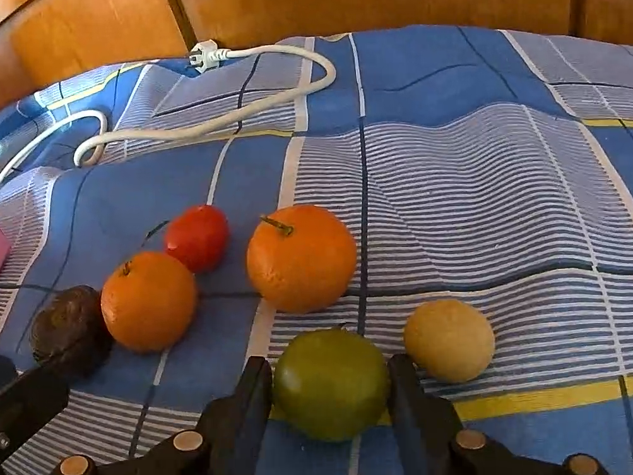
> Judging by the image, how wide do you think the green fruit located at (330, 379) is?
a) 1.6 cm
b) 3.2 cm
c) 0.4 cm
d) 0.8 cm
b
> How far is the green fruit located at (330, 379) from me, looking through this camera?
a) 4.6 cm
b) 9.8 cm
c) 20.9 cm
b
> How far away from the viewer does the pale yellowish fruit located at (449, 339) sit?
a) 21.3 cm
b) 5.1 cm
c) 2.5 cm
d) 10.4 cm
d
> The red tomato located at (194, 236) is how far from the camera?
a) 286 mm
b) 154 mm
b
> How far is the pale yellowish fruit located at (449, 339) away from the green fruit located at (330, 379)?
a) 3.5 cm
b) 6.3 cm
a
